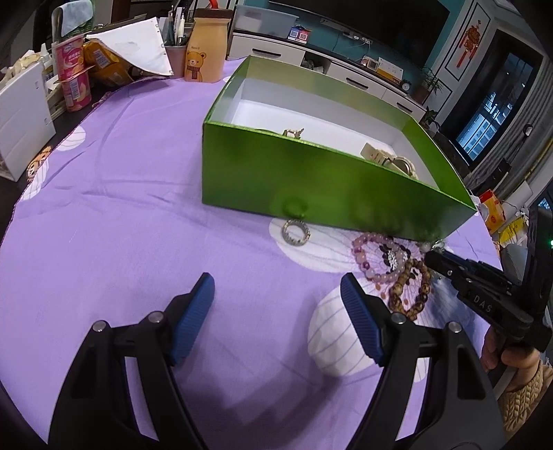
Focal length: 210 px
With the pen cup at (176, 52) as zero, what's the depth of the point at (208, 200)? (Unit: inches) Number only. -3.6
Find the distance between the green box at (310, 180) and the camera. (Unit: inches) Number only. 5.4
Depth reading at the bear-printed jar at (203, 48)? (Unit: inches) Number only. 9.5
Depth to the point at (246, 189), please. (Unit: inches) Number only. 5.7
